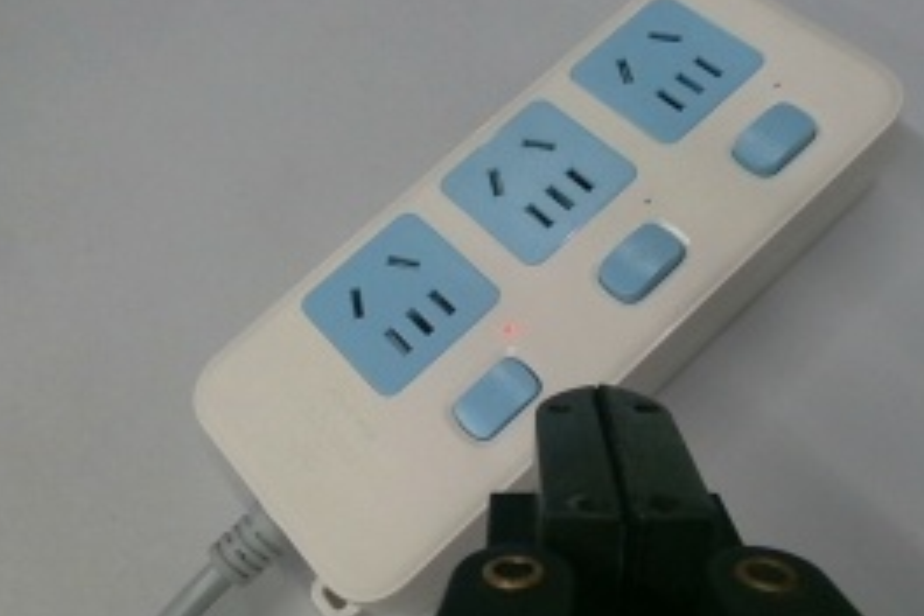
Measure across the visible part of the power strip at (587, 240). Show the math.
Actual size ≈ 16.5 cm
Edges: (269, 513), (828, 35)
Size in pixels = √((828 − 269)² + (513 − 35)²) = 736 px
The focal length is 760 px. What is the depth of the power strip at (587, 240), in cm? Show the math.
Distance = focal length × actual size ÷ size in pixels = 760 × 16.5 ÷ 736 = 17.0 cm
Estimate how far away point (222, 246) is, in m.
0.219
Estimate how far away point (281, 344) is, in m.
0.169
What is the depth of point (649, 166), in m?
0.170
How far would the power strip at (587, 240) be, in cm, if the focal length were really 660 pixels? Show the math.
Distance = focal length × actual size ÷ size in pixels = 660 × 16.5 ÷ 736 = 14.8 cm
